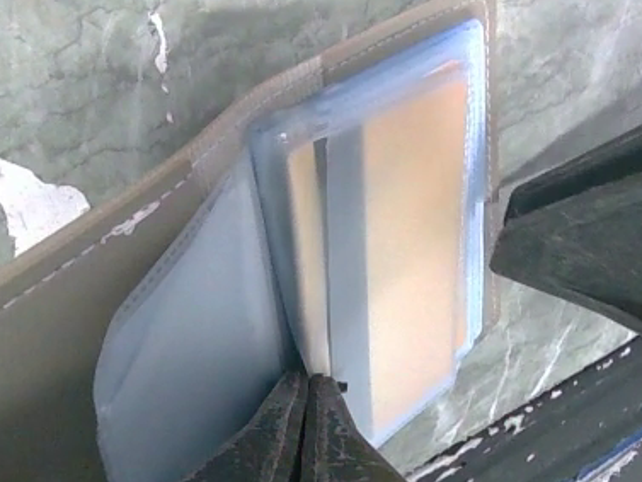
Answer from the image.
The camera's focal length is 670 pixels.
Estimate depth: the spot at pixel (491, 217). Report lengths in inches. 7.7
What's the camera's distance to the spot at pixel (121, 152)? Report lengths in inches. 5.3
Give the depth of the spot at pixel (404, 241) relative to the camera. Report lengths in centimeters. 15.5
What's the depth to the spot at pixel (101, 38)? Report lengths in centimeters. 12.7
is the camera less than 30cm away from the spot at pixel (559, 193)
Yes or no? Yes
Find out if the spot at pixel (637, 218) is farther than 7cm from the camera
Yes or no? Yes
